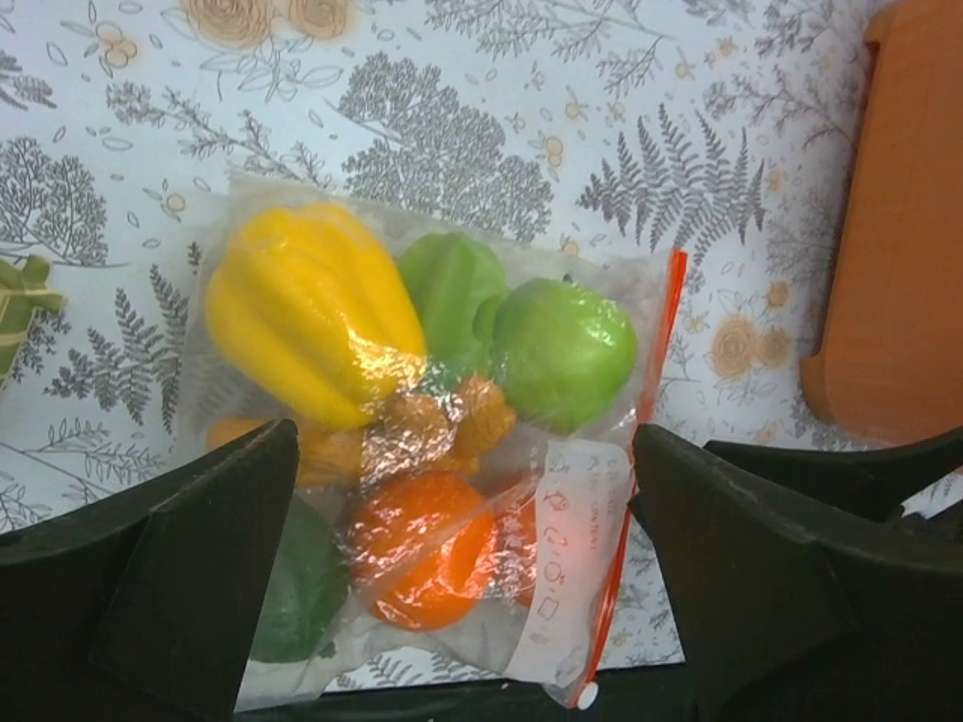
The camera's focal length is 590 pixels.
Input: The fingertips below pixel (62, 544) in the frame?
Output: No
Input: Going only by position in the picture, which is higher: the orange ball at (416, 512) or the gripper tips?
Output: The gripper tips
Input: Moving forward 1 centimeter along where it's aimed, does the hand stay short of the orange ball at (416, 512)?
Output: Yes
